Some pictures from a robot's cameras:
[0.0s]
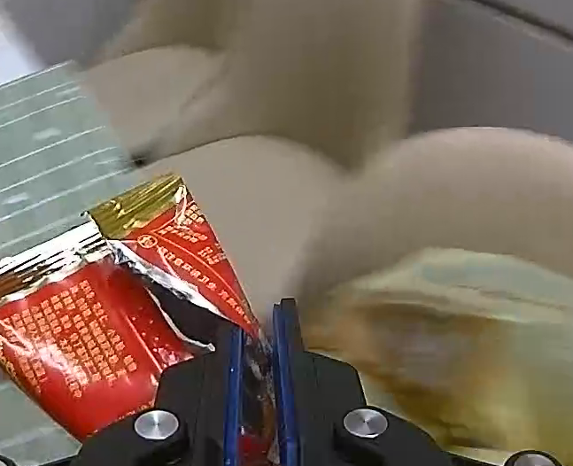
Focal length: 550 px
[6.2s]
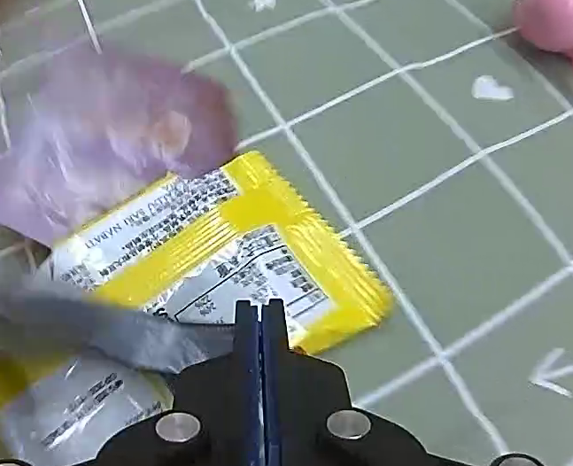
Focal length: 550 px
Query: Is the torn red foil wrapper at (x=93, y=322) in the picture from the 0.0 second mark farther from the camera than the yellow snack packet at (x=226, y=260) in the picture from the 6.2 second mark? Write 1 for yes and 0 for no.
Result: 0
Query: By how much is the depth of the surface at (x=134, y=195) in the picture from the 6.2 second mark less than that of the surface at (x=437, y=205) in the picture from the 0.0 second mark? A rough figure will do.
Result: 0.18 metres
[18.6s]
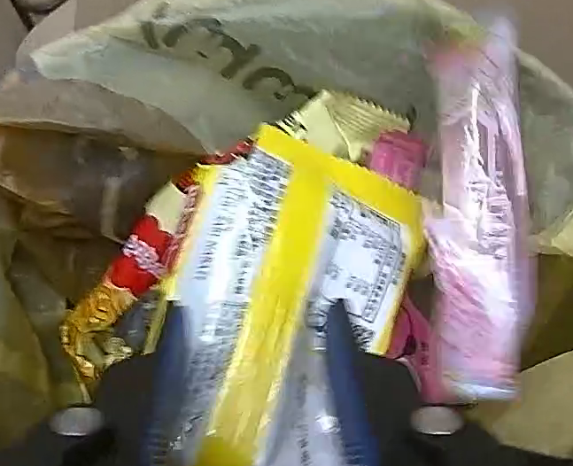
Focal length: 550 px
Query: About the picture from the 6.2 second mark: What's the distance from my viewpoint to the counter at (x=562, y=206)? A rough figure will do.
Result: 0.16 metres
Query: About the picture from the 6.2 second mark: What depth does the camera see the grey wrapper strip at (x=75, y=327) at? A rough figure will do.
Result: 0.14 metres
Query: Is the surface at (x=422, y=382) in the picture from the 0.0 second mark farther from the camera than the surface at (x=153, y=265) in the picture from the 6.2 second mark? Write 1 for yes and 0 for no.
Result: 1
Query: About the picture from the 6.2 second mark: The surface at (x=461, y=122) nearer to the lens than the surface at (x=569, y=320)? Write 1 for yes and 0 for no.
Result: 0
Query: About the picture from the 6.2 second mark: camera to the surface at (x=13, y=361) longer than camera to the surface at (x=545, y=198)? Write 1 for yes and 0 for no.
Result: 0
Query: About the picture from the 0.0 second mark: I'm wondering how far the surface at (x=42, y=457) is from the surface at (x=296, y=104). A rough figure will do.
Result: 0.82 metres
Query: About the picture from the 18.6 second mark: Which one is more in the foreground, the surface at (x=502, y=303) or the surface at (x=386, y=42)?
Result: The surface at (x=502, y=303)
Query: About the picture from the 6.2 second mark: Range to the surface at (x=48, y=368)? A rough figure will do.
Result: 0.14 metres
